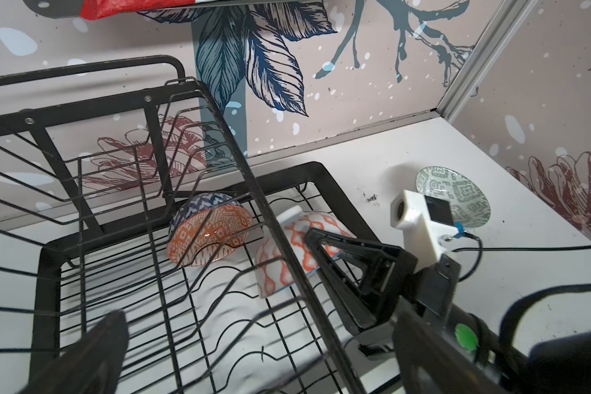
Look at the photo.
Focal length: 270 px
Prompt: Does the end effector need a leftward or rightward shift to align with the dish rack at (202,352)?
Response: Left.

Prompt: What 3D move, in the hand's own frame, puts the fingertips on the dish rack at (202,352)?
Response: Left: 6.5 cm; down: 24.4 cm; forward: 13.7 cm.

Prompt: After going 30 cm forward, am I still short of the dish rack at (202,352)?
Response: No.

